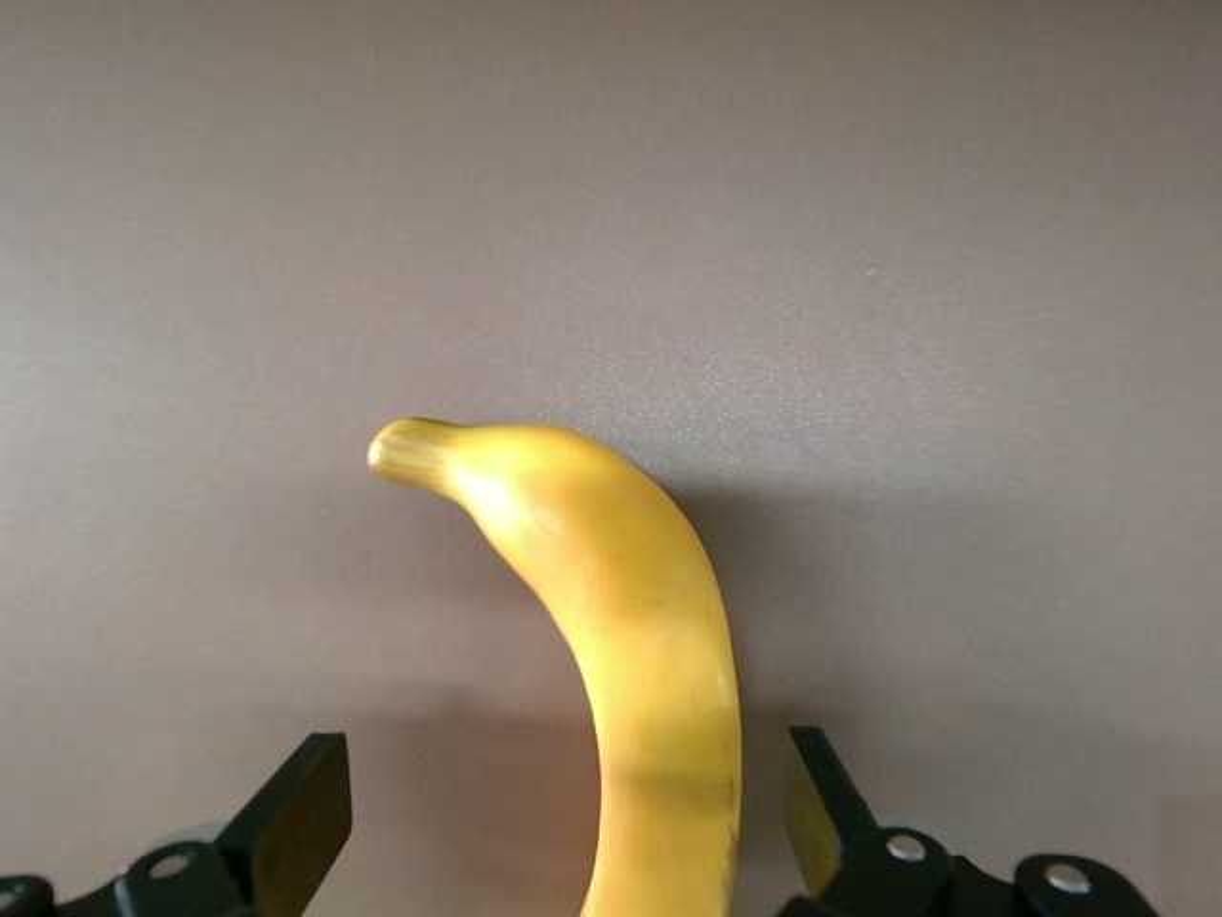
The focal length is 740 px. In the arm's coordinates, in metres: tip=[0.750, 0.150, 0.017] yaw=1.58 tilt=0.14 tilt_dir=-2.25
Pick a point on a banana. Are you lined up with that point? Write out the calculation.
Banana: at (575, 516)
Where the gripper would land: (589, 707)
Error right in the image ≈ 0.002 m
Error up in the image ≈ 0.051 m
Image right, in the arm's axes = (cos(yaw), sin(yaw)) = (cos(1.58), sin(1.58)) = (-0.009, 1.000)
Image up, in the arm's axes = (-sin(yaw), cos(yaw)) = (-1.000, -0.009)
Move = error right × image right + error up × image up = 0.002 × (-0.009, 1.000) + 0.051 × (-1.000, -0.009) = (-0.051, 0.002) m
Target = tip + move = (0.750, 0.150) + (-0.051, 0.002) = (0.699, 0.152) m
Length of the move = √((-0.051)² + 0.002²) = 0.051 m
Lined up (within 0.02 m)? 0.051 ≥ 0.02, so no
